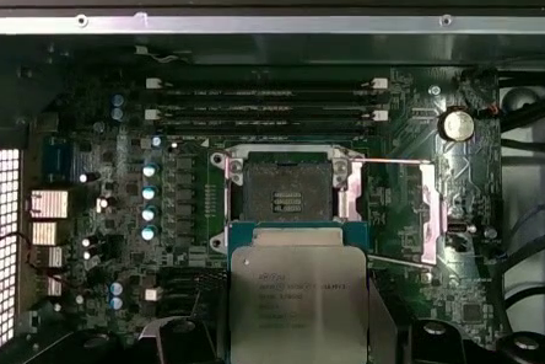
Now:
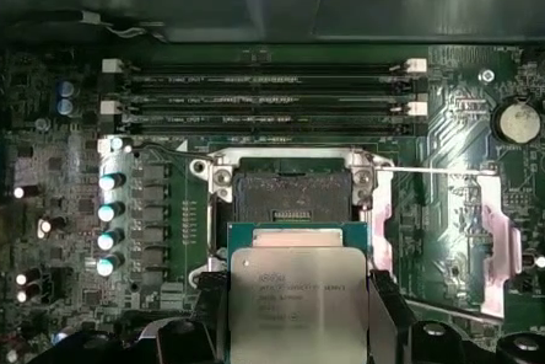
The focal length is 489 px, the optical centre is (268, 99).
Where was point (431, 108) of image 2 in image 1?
[392, 115]
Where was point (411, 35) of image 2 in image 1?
[378, 60]
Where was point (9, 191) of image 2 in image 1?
[73, 177]
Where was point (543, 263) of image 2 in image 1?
[473, 229]
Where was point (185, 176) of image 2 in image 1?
[207, 166]
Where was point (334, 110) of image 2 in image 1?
[319, 116]
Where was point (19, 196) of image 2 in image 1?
[83, 180]
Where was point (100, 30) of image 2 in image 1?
[145, 57]
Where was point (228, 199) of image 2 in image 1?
[240, 183]
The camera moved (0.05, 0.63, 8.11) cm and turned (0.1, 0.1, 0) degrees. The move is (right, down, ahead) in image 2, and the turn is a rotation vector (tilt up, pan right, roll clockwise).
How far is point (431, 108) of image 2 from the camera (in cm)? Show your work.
In image 1: (392, 115)
Lens distortion: small
Corrected for the turn = (392, 115) rotated by (-0.1, -0.1, 0) degrees = (391, 116)
Parallax in x = 391 - 431 = -40 px
Pixels from centre = 391 - 268 = 123 px
Depth = (focal length * move right - pixels from centre * move ahead) / parallax = (489 * 0.05 - 123 * 8.11) / (-40) = (24.45 - 997.53) / (-40) = -973.08 / (-40) = 24.3 cm
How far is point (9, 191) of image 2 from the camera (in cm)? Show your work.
In image 1: (73, 177)
Lens distortion: small
Corrected for the turn = (73, 177) rotated by (-0.1, -0.1, 0) degrees = (72, 178)
Parallax in x = 72 - 9 = 63 px
Pixels from centre = 72 - 268 = -196 px
Depth = (focal length * move right - pixels from centre * move ahead) / parallax = (489 * 0.05 - (-196) * 8.11) / 63 = (24.45 - (-1589.56)) / 63 = 1614.01 / 63 = 25.6 cm
